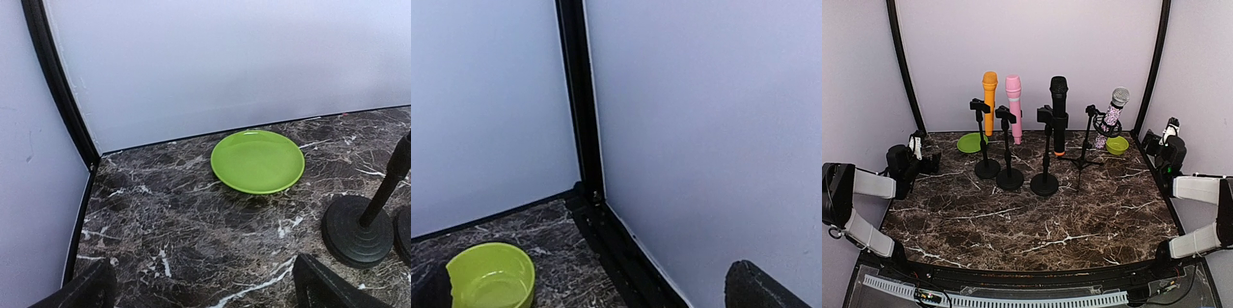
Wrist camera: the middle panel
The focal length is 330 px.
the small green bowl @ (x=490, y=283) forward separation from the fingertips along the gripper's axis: 16.9 cm
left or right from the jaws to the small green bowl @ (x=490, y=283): left
